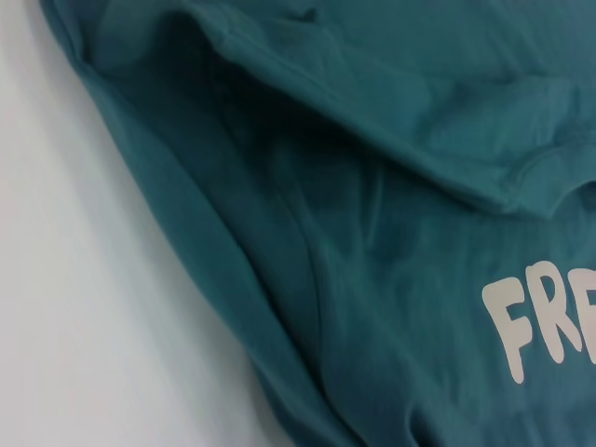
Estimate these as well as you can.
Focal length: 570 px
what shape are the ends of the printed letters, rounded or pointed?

rounded

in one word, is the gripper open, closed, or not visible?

unseen

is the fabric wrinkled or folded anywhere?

yes, it has folds

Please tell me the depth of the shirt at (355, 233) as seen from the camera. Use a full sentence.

From where the picture was taken, the shirt at (355, 233) is about 0.234 m away.

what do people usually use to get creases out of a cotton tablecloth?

a hot iron

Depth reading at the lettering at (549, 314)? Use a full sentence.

Relative to the camera, the lettering at (549, 314) sits at a depth of 0.292 m.

